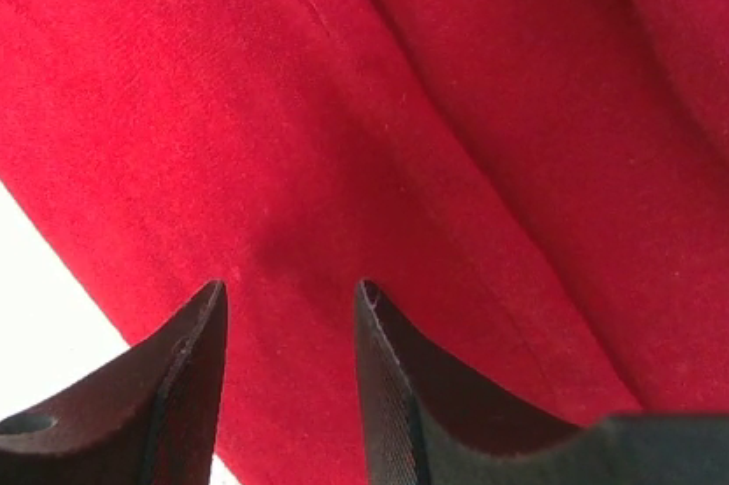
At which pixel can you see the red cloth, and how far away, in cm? (x=435, y=42), 12.9 cm
